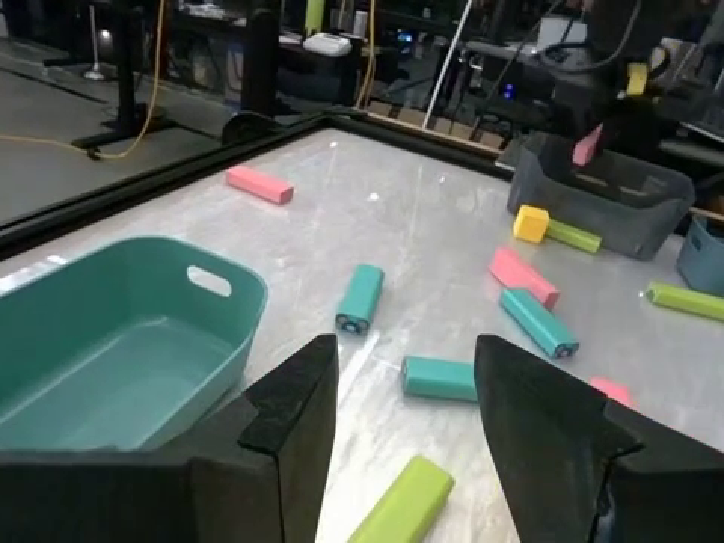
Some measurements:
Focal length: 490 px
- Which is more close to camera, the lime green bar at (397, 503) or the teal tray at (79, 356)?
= lime green bar
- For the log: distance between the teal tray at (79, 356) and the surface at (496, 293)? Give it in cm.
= 33.3
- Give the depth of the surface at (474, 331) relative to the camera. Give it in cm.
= 39.1
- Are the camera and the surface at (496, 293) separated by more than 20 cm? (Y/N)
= Y
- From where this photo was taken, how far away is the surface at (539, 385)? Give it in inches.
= 3.1
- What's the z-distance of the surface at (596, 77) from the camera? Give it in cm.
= 44.7
